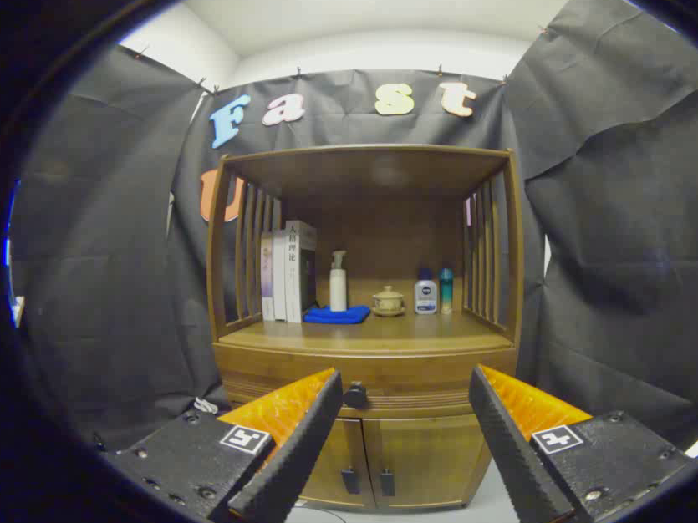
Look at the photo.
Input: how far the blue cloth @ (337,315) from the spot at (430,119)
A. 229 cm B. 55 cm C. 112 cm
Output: C. 112 cm
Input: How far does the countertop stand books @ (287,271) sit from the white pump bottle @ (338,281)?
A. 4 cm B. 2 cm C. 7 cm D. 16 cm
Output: D. 16 cm
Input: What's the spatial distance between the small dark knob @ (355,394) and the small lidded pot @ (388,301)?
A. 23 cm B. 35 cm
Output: B. 35 cm
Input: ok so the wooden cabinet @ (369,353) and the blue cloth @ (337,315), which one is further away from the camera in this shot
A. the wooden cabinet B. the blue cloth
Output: B. the blue cloth
